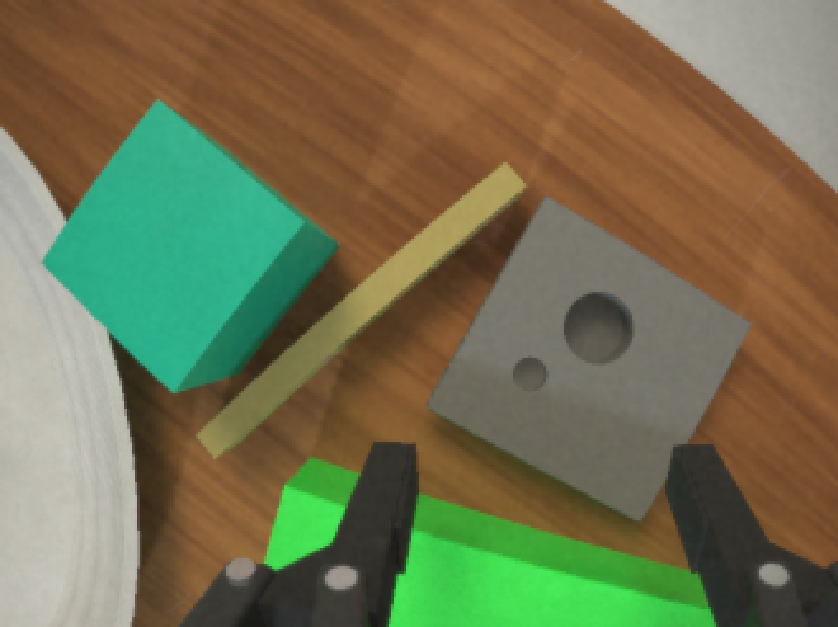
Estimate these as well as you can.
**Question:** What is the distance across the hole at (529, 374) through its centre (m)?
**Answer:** ~0.01 metres

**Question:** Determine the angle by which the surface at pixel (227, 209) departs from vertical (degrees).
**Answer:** ~90°

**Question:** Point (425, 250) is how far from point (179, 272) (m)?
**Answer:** ~0.06 metres

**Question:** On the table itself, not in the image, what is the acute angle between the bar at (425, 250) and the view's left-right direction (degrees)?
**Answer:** ~41°

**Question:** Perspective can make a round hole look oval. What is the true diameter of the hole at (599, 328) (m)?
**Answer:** ~0.02 metres

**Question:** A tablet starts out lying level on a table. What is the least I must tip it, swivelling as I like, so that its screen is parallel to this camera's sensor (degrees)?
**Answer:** ~3°

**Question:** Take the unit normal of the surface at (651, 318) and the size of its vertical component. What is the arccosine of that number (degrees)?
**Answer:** ~0°

